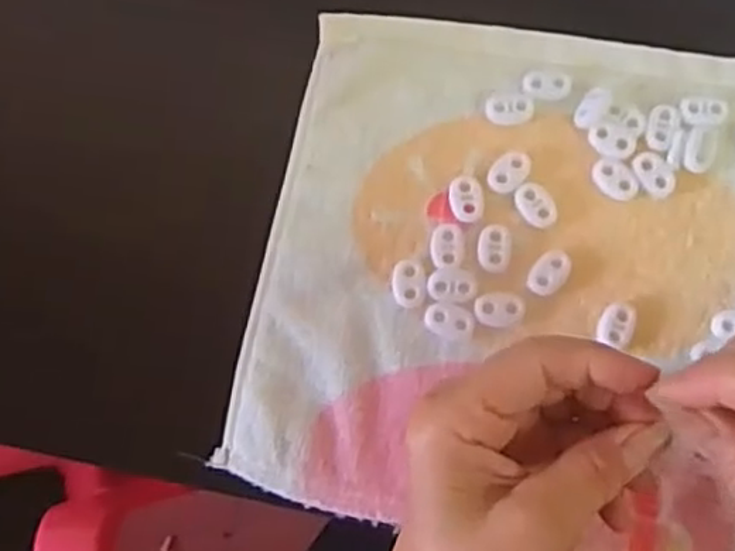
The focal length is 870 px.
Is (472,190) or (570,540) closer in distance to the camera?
(570,540)

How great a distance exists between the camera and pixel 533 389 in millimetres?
290

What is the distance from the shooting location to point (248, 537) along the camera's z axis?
118.4 centimetres

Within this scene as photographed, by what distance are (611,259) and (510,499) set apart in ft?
0.474

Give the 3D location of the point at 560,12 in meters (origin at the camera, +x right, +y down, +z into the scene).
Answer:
(0.112, -0.153, 0.501)

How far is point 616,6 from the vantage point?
49.7 cm

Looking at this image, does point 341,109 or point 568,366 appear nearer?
point 568,366

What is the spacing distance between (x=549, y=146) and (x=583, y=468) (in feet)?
0.548

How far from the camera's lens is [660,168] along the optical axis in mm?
390

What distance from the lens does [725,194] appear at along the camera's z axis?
0.391 meters

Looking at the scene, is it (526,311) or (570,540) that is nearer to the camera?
(570,540)

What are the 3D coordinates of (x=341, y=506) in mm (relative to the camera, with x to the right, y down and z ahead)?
(-11, 100, 375)

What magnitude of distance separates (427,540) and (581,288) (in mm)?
146

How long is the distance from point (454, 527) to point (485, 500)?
14 mm

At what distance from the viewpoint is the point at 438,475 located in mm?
288

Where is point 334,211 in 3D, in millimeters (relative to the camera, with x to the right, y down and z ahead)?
(-15, -30, 403)

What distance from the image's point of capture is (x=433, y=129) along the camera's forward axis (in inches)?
16.08

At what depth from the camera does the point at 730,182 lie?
0.391 metres

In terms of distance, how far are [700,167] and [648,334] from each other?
0.080 meters

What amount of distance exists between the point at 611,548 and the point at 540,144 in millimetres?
181

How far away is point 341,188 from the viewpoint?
1.328 feet
